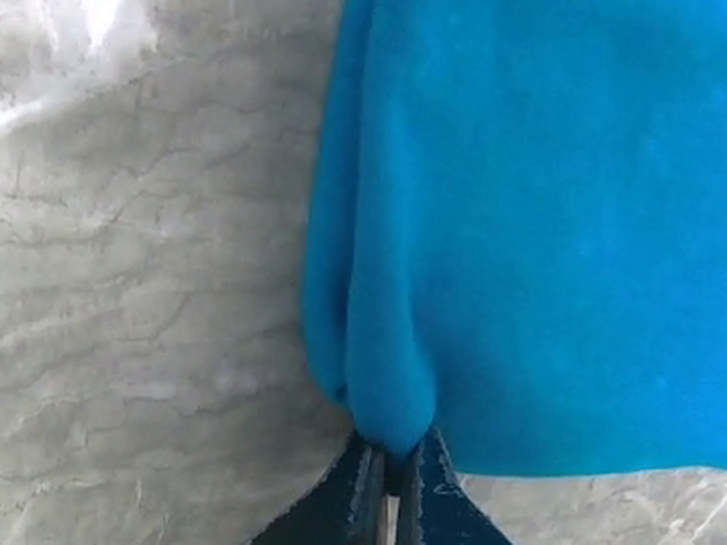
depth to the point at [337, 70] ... 12.4 centimetres
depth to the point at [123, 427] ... 13.4 centimetres
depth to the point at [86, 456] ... 13.4 centimetres
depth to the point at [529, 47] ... 12.6 centimetres
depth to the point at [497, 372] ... 14.8 centimetres
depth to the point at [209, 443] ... 14.0 centimetres
